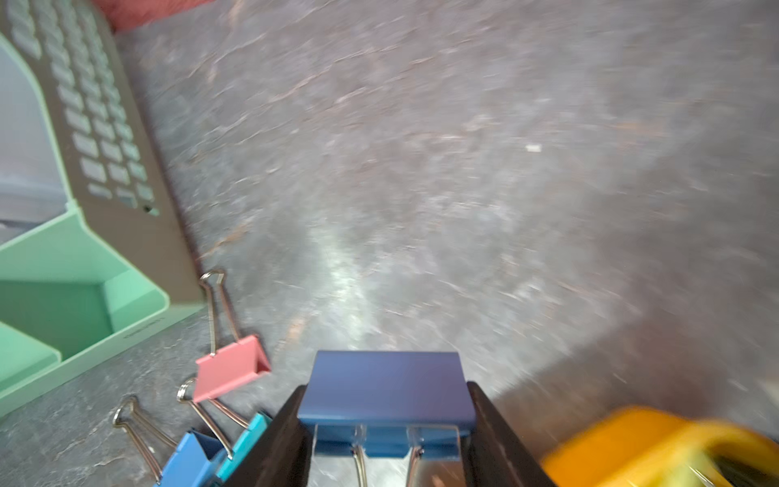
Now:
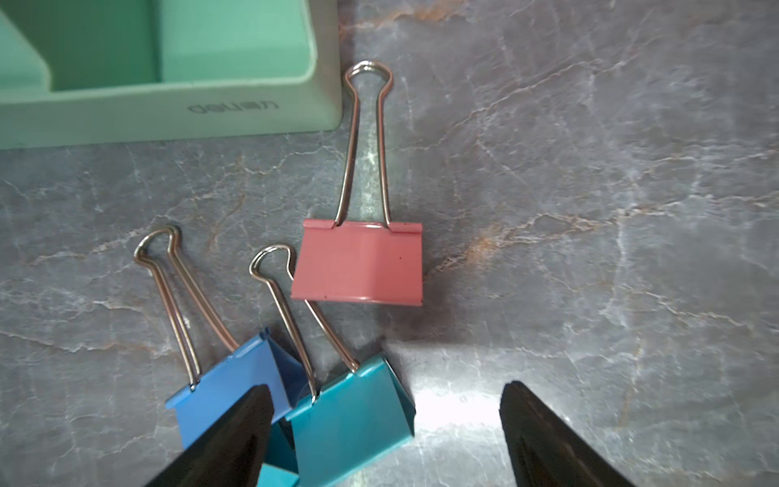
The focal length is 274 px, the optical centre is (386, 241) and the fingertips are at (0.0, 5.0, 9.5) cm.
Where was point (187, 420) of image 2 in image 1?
out of view
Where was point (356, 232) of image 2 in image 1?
[224, 352]
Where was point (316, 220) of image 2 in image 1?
[204, 357]
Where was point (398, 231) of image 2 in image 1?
[244, 342]
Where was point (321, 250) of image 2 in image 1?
[209, 370]
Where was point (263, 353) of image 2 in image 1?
[191, 441]
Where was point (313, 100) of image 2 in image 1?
[179, 307]
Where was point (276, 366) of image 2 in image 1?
[201, 446]
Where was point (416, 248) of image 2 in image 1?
[252, 347]
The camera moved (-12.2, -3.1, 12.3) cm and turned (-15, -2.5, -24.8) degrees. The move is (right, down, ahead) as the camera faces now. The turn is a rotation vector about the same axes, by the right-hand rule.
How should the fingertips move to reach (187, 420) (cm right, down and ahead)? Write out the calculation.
Match in image 1: out of view, so can't triangulate
Estimated depth: about 11.5 cm
Right of the camera: about -8.4 cm
Down from the camera: about 7.1 cm
From the fingertips = (right, down, depth) - fingertips = (-8.4, 7.1, 11.5) - (0.0, 5.0, 9.5) = (-8.4, 2.1, 2.0) cm
Between the fingers? no
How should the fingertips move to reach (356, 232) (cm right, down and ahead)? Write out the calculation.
Match in image 1: (224, 352)
Lens distortion: small
Without the rotation = (224, 352) rotated by (15, 2.5, 24.8) degrees = (230, 206)
Parallax in x = 230 - 356 = -126 px
Pixels from centre = 230 - 386 = -156 px
Depth = (focal length * move right - pixels from centre * move ahead) / parallax = (274 * (-12.2) - (-156) * 12.3) / (-126) = (-3342.8 - (-1918.8)) / (-126) = -1424 / (-126) = 11.3 cm
Right of the camera = (x - centre x) * depth / focal length = (356 - 386) * 11.3 / 274 = -1.2 cm
Down from the camera = (y - centre y) * depth / focal length = (232 - 241) * 11.3 / 274 = -0.4 cm
From the fingertips = (right, down, depth) - fingertips = (-1.2, -0.4, 11.3) - (0.0, 5.0, 9.5) = (-1.2, -5.4, 1.8) cm
Between the fingers? no
